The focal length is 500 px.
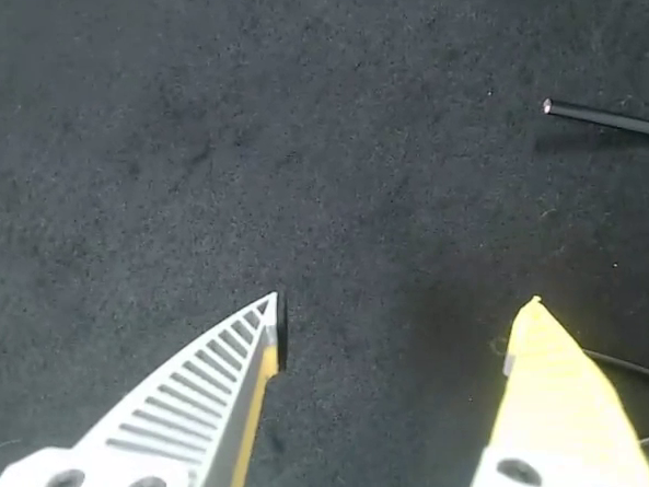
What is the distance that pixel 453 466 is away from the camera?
185 millimetres

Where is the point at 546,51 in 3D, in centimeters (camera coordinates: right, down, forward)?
(7.9, -6.8, 17.9)

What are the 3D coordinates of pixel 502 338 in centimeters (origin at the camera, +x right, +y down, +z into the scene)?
(6.4, 3.4, 18.3)

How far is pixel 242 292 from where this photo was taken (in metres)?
0.191

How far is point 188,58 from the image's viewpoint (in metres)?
0.192

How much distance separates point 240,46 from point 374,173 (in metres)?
0.072

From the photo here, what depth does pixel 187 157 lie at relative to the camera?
0.631ft

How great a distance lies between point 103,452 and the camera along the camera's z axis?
0.257ft

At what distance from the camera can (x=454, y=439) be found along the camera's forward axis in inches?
7.29

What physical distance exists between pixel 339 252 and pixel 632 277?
102 millimetres

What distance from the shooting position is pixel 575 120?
0.178m

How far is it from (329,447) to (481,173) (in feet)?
0.379

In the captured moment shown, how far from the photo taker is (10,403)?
0.200 m

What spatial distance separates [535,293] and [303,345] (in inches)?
3.39

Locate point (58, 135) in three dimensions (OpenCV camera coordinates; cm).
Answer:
(-10.7, -4.4, 19.7)

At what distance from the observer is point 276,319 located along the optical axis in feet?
0.386

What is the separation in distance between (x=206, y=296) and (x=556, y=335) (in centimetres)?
12.8

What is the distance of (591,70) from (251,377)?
15.9 cm
